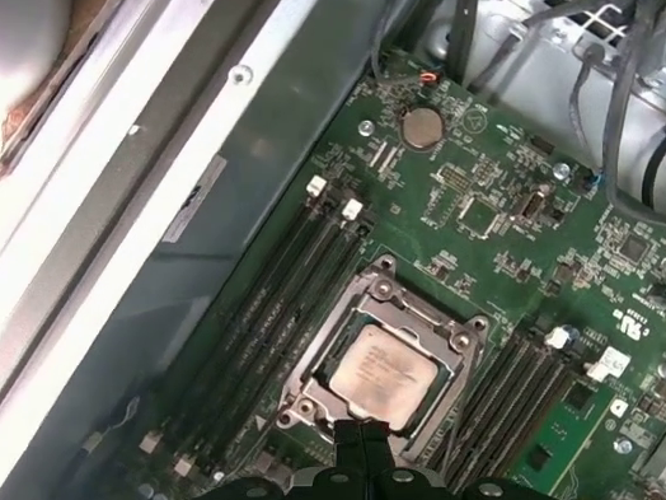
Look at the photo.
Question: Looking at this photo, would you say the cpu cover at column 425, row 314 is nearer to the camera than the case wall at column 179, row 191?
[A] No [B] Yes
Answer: [A]

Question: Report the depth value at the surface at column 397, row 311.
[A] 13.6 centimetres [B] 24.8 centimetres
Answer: [B]

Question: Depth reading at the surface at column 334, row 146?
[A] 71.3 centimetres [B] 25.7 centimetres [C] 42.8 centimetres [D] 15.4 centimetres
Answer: [B]

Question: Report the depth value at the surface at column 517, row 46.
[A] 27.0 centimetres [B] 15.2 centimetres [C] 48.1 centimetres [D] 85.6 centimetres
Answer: [A]

